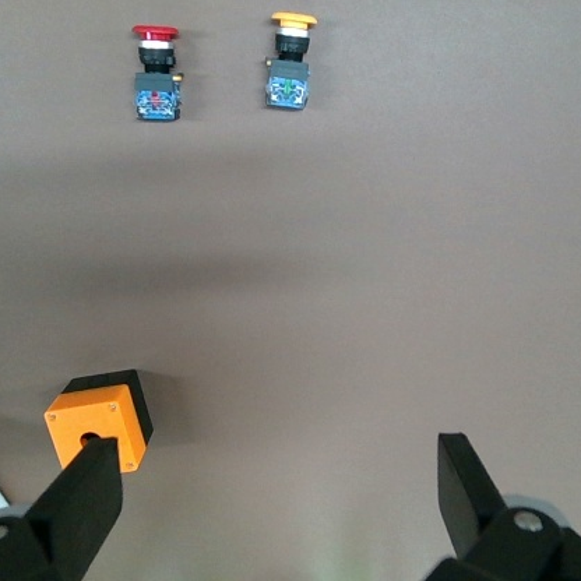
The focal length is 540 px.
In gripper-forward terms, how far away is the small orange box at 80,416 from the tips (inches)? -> About 12.9 in.
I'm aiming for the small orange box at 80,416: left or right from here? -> Left.
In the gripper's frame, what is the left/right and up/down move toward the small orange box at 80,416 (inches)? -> Left: 8.1 in, down: 5.4 in.
